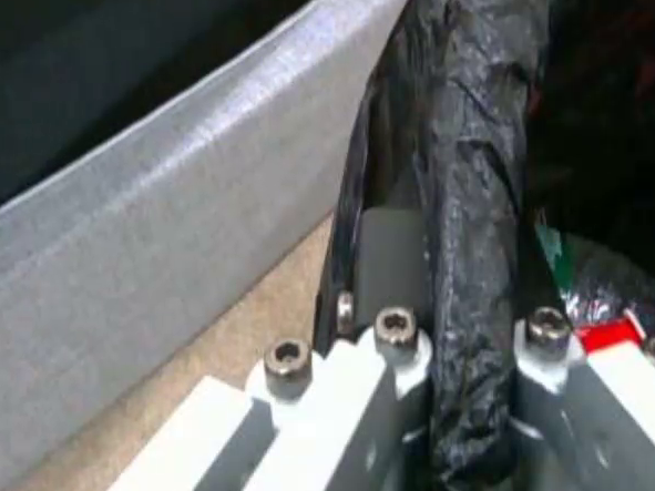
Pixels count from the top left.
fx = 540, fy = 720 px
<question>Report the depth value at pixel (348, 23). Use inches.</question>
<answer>Somewhere near 19.9 in.</answer>
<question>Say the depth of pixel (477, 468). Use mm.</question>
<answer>The depth is 90 mm.</answer>
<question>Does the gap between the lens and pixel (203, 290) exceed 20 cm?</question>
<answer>Yes.</answer>
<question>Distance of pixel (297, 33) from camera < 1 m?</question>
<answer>Yes.</answer>
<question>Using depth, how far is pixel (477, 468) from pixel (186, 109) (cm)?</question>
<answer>~39.4 cm</answer>
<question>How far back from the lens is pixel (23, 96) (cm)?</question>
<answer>The depth is 36.2 cm.</answer>
